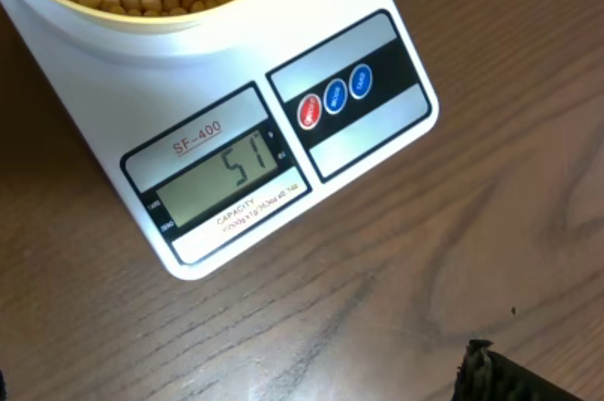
For a student exercise: find the displacement, in the gripper frame, from the fingertips to the scale at <348, 138>. Answer: right by 2.1in, up by 0.1in, forward by 5.6in
Forward distance along the approach axis, fingertips to the bowl at <87, 3>? Answer: 4.2in
Relative to the gripper's current aim, how far over and up or down is the bowl at <87, 3>? Answer: left by 1.9in, up by 2.4in
